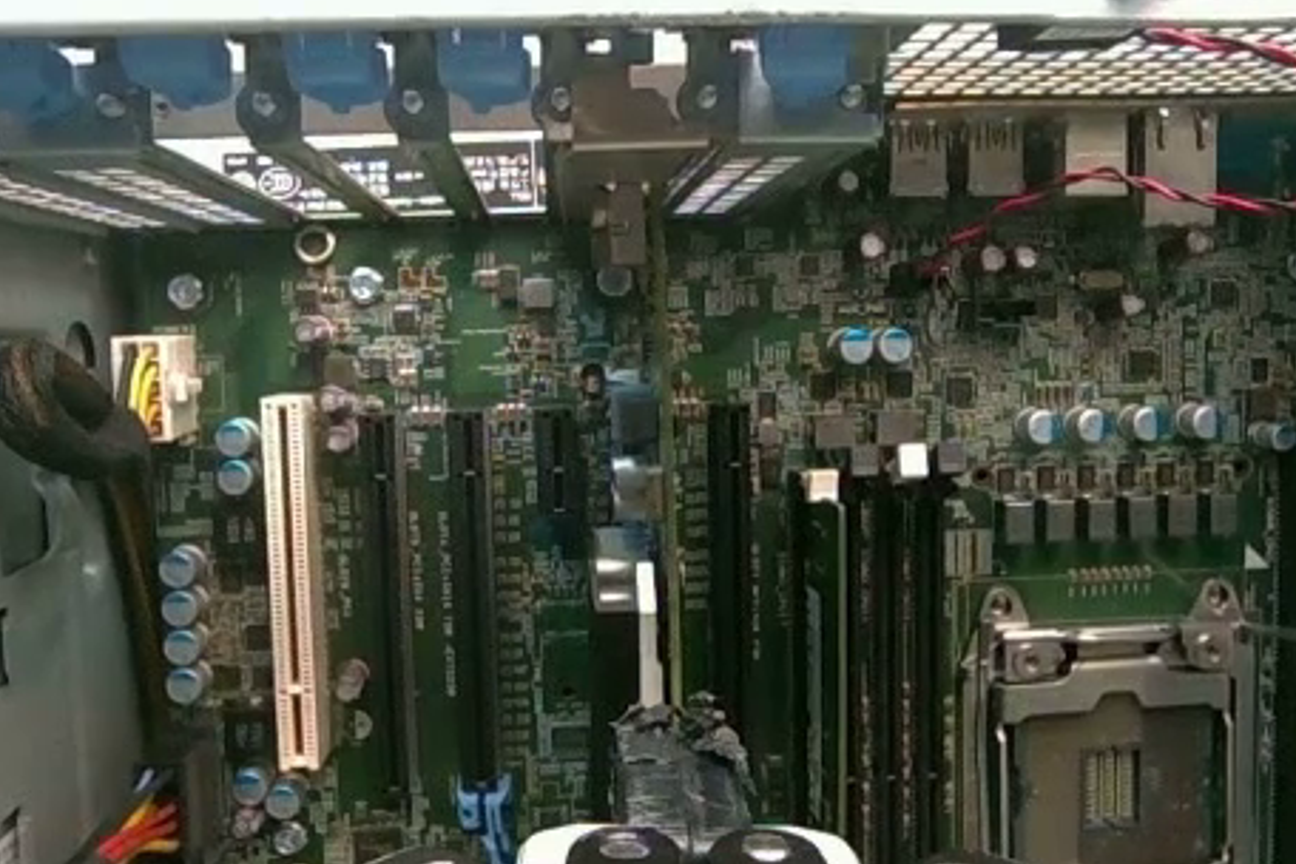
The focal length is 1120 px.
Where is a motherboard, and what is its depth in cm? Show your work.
Pixel: (942, 501)
Edge pixels: (159, 502), (1281, 534)
Apparent size = √((1281 − 159)² + (534 − 502)²) = 1122 px
True size ≈ 27.5 cm
Distance = focal length × true size ÷ apparent size = 1120 × 27.5 ÷ 1122 = 27.5 cm
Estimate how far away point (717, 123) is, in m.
0.157
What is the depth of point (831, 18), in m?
0.117
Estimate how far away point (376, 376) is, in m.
0.263
